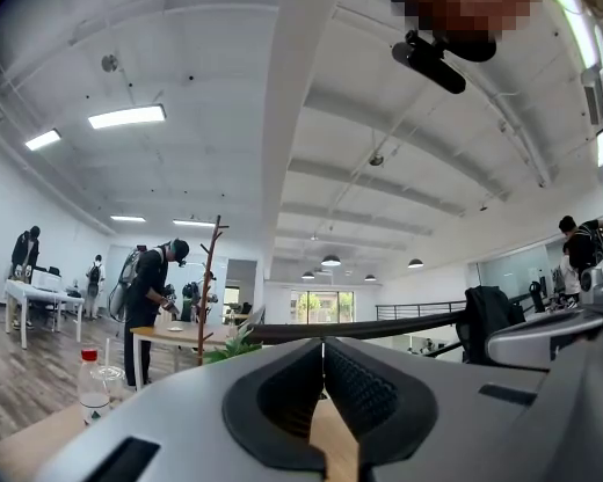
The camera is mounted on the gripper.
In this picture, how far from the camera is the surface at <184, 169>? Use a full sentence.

The z-distance from the camera to the surface at <184, 169> is 3.59 m.

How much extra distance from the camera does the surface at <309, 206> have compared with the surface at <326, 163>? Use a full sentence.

The surface at <309, 206> is more remote from the camera than the surface at <326, 163> by 1.52 m.

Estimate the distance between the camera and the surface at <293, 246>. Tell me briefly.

The surface at <293, 246> is at a depth of 6.50 m.

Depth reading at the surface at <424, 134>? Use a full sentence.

The distance from the camera to the surface at <424, 134> is 2.38 m.

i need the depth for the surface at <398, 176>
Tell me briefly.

The surface at <398, 176> is at a depth of 3.56 m.

